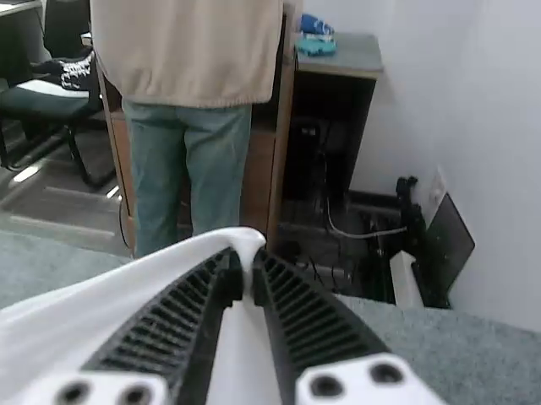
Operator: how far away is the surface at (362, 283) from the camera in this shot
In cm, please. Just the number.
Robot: 153.6
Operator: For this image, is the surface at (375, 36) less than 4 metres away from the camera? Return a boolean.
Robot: true
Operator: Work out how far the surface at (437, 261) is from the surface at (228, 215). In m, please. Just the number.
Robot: 0.775
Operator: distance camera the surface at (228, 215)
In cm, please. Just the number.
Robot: 112.8
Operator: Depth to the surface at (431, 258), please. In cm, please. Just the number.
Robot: 142.2
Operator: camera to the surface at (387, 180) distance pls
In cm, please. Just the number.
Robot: 186.0
